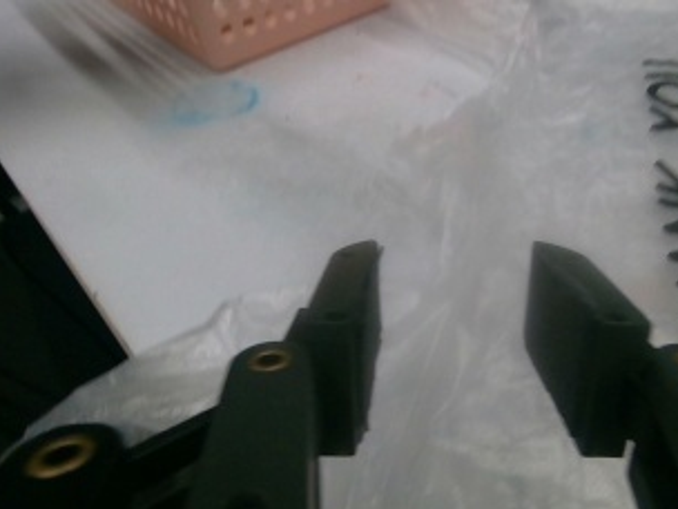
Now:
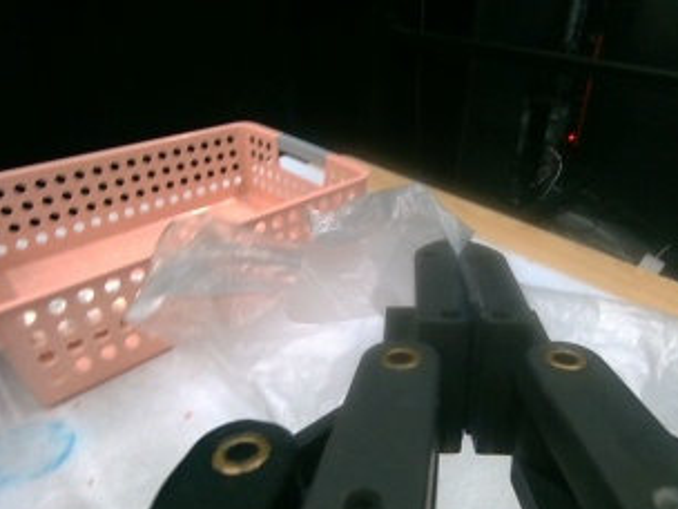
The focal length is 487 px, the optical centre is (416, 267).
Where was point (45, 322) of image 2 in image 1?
out of view
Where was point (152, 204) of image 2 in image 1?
out of view
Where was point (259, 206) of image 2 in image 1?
out of view
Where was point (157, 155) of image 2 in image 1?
out of view
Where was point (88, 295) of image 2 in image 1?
out of view
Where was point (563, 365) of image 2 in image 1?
on the gripper
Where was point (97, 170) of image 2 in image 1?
out of view
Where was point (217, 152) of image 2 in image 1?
out of view
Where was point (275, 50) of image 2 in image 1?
out of view
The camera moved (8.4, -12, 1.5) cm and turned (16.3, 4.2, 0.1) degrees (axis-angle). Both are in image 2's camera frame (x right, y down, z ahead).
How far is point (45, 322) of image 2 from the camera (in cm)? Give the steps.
Same point in image 1: out of view, so can't triangulate
Depth by eye ≈ 27.5 cm
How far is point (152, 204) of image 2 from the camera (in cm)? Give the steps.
Same point in image 1: out of view, so can't triangulate
Depth by eye ≈ 48.9 cm
